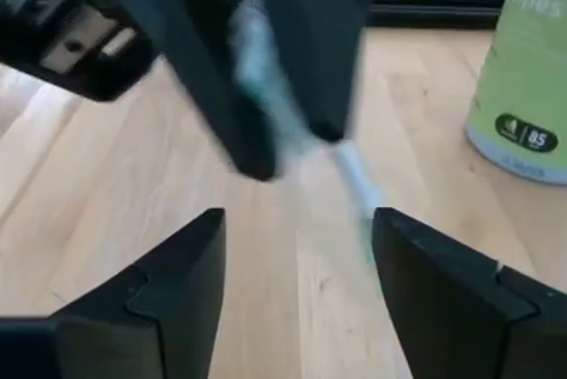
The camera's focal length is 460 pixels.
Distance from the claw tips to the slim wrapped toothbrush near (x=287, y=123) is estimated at 34 mm.
